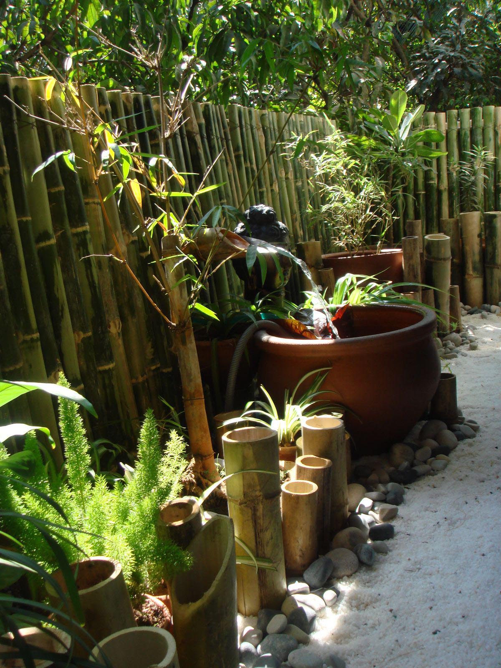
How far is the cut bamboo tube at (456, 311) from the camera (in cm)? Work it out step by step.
Edge pixels: (454, 285), (457, 332)
Real size ~ 31.2 cm
Size in pixels = sqrt((457 - 454)**2 + (332 - 285)**2) = 47 px
Focal length ~ 570 px
Distance from the camera = focal length * real size / size in pixels = 570 * 31.2 / 47 = 378.4 cm
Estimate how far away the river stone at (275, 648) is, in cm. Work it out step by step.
Edge pixels: (257, 648), (297, 648)
Real size ~ 8.9 cm
Size in pixels = 297 - 257 = 40 px
Distance from the camera = focal length * real size / size in pixels = 570 * 8.9 / 40 = 126.8 cm
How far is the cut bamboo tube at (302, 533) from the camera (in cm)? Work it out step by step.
Edge pixels: (299, 479), (299, 575)
Real size ~ 25.7 cm
Size in pixels = 575 - 479 = 96 px
Distance from the camera = focal length * real size / size in pixels = 570 * 25.7 / 96 = 152.6 cm
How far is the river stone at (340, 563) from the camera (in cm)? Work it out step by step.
Edge pixels: (339, 548), (347, 576)
Real size ~ 8.0 cm
Size in pixels = sqrt((347 - 339)**2 + (576 - 548)**2) = 29 px
Distance from the camera = focal length * real size / size in pixels = 570 * 8.0 / 29 = 157.2 cm
